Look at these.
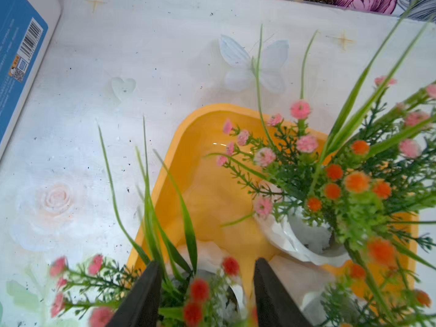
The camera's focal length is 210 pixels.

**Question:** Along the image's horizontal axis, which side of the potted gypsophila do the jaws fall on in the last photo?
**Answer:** Left.

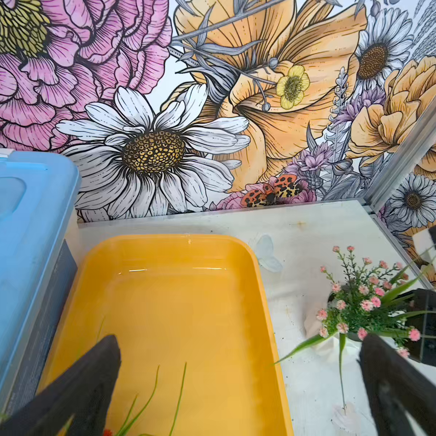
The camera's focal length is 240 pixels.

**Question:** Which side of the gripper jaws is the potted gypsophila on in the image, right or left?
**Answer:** Right.

